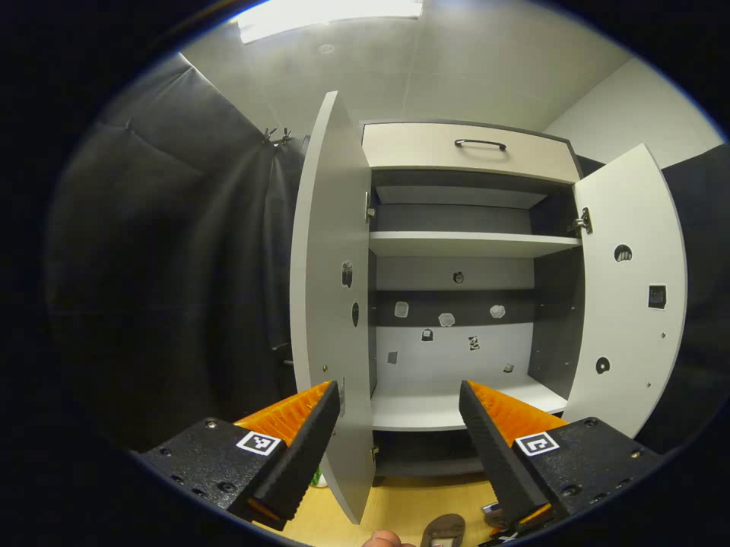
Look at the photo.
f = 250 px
In this picture, how far from the camera is the cabinet at <462, 244>?
=> Approx. 46.1 cm
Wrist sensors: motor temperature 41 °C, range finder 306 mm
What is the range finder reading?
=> 306 mm
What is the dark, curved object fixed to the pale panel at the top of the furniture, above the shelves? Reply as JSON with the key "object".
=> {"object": "handle"}
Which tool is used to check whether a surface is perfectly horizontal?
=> A spirit level
how far apart the surface at <565, 369> and the cabinet at <462, 244>
=> Approx. 42.6 cm
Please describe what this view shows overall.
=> A two-fingered gripper with orange pads faces a white and dark grey cabinet whose two doors stand open. The shelves look empty, and small patches or stickers are dotted over the back panel and doors. Black sheeting hangs to the left, and part of a shoe can be seen on the yellowish floor below.
need distance the surface at <395, 271> to the drawer at <462, 152>
=> Approx. 39.1 cm
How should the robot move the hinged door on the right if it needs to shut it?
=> Swing it gently on its hinges.
i need the depth for the drawer at <462, 152>
=> Approx. 42.6 cm
